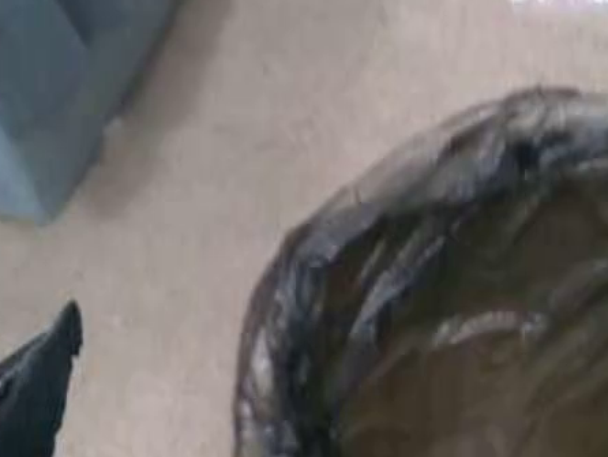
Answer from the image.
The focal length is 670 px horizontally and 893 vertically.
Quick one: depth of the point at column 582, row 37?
74.7 cm
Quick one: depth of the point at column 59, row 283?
66.0 cm
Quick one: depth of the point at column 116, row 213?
70.5 cm
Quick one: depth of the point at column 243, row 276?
63.5 cm
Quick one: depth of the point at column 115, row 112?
78.8 cm
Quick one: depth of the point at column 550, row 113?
28.8 cm
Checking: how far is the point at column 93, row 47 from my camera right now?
61.1 cm
